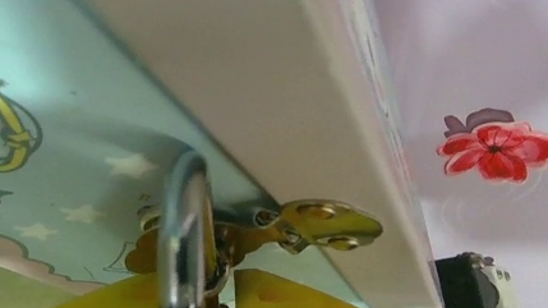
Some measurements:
1. Are the gripper fingertips closer than 7.3 centimetres to the padlock located at (183,229)? Answer yes or no.
Yes
